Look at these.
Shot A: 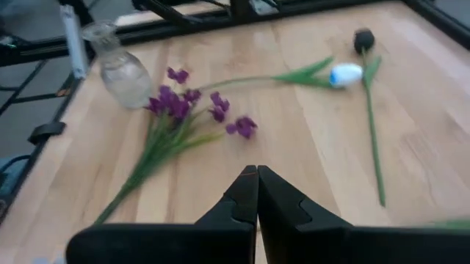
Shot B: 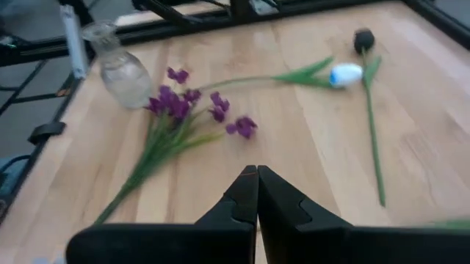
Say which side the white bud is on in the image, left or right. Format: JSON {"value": "right"}
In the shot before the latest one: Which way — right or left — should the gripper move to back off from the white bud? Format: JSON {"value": "left"}
